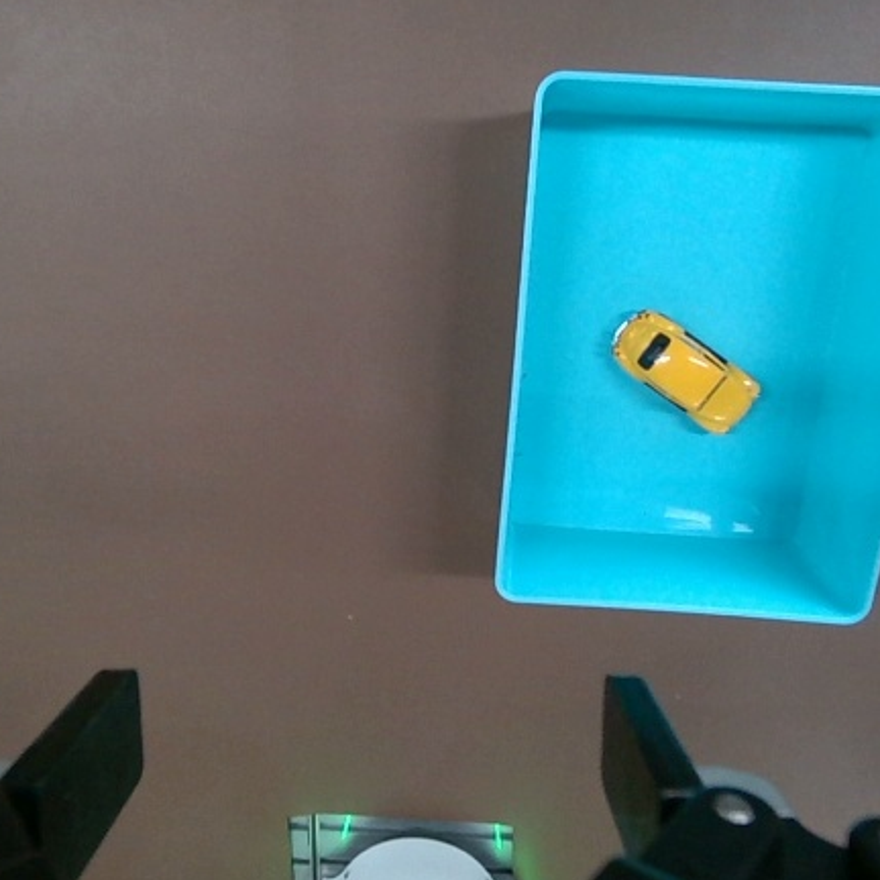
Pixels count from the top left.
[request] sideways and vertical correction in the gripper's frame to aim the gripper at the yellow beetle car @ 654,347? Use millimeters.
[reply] 164 millimeters right, 57 millimeters up
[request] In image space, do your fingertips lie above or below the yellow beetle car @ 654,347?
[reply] below
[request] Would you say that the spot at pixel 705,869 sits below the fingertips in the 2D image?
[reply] yes
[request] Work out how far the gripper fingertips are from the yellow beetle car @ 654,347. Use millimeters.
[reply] 410 millimeters
